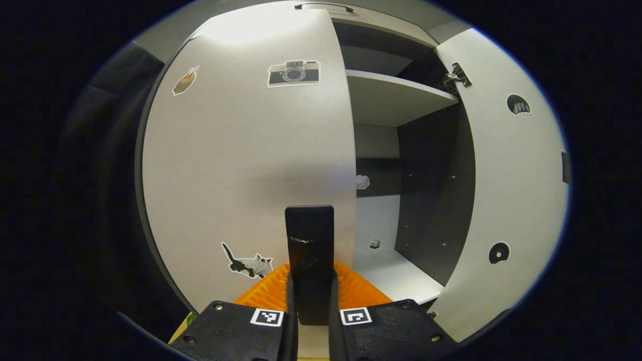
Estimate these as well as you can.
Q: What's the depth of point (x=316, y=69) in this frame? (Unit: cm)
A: Roughly 14.0 cm.
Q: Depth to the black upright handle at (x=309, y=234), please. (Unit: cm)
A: Roughly 9.8 cm from the viewpoint.
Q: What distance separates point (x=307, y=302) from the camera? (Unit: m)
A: Depth: 0.100 m.
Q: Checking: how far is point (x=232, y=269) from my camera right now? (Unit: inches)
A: The camera is 5.5 in from point (x=232, y=269).
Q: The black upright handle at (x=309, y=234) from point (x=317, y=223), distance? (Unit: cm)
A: The distance is about 0.9 cm.
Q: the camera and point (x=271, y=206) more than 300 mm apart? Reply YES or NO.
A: NO
